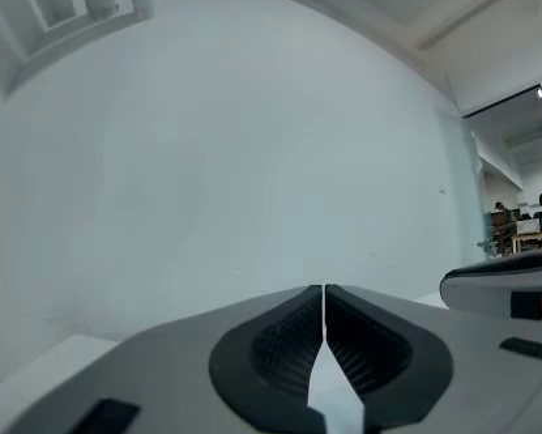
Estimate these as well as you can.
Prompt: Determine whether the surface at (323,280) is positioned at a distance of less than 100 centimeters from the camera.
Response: yes

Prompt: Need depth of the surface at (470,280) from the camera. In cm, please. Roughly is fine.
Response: 9 centimeters

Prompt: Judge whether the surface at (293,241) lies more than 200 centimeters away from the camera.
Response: no

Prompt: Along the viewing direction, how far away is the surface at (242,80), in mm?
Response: 639 millimeters

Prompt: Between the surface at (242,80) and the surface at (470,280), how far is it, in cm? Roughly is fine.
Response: 81 centimeters

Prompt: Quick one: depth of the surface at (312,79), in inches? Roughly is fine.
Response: 29 inches

